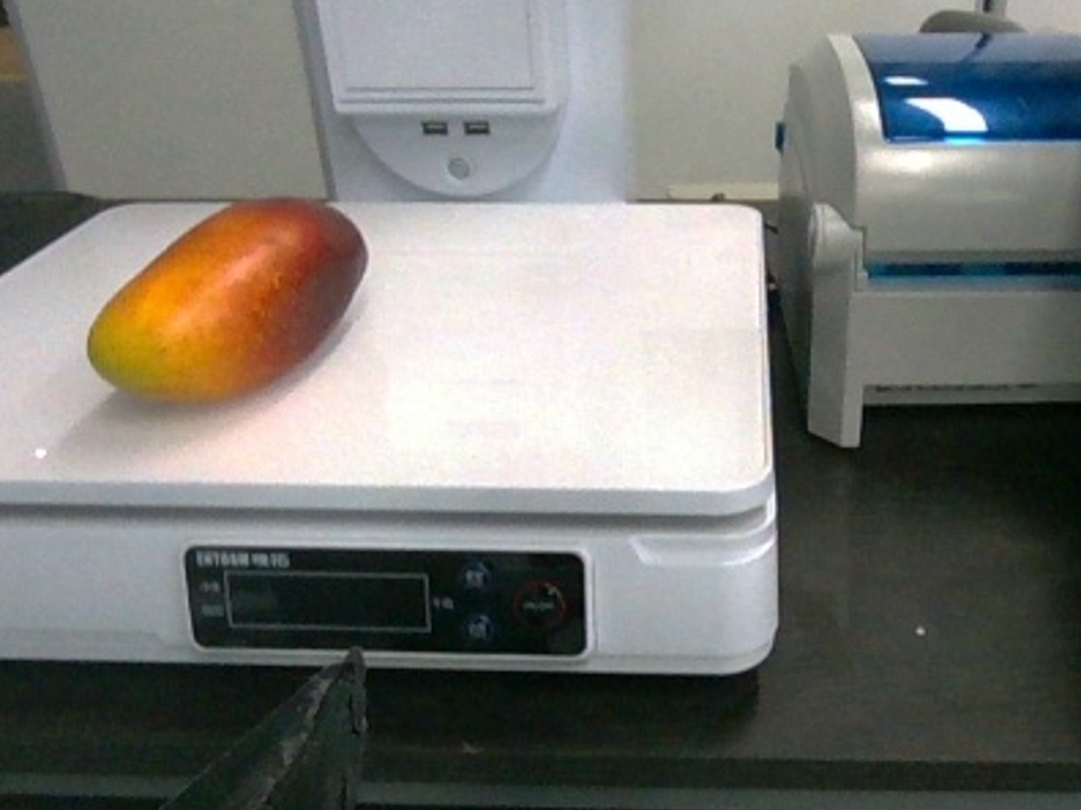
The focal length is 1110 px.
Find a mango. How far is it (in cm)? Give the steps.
Pixel: (230, 301)
Edges: (173, 240), (291, 373)
Apparent size = √((291 - 173)² + (373 - 240)²) = 178 px
Real size ≈ 6.0 cm
Distance from the camera = focal length · real size / apparent size = 1110 · 6.0 / 178 = 37.4 cm
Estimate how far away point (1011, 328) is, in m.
0.509
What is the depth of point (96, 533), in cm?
35.6
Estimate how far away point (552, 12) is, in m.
0.586
